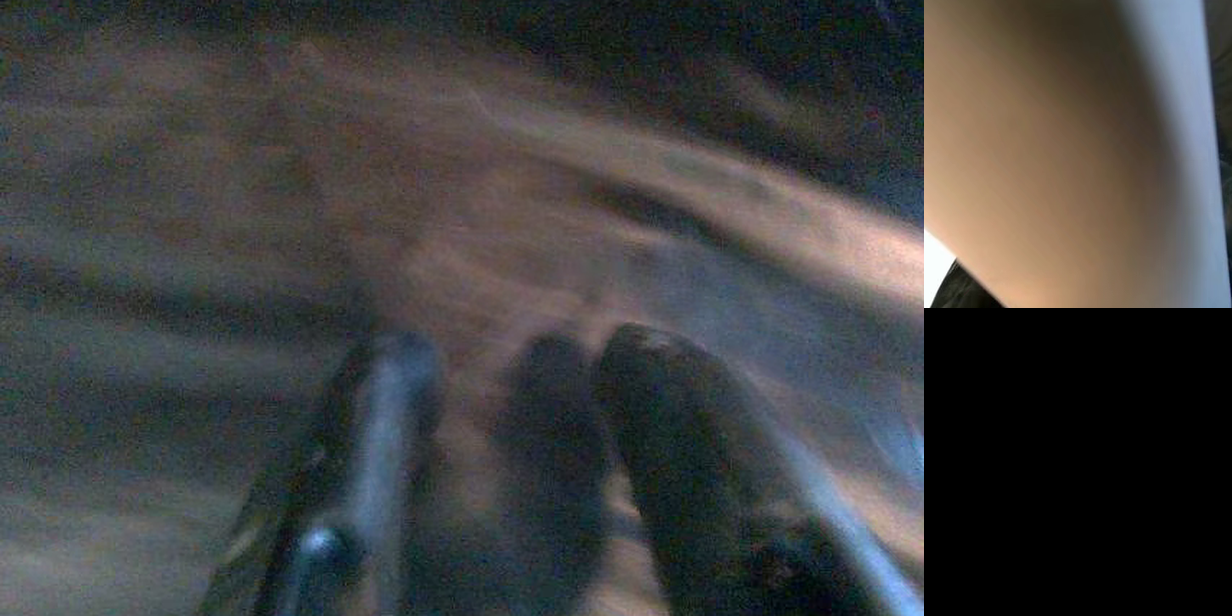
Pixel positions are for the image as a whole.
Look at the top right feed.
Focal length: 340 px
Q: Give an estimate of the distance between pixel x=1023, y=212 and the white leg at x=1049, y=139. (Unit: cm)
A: Roughly 1.4 cm.
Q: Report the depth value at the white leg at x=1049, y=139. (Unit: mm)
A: Roughly 49 mm.
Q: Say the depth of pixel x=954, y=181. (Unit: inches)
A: Roughly 2.1 in.
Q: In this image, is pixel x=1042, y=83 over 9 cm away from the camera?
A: No.
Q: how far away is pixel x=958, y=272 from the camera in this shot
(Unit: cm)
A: Roughly 6.5 cm.
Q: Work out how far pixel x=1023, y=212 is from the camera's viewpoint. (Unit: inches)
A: Roughly 2.2 in.
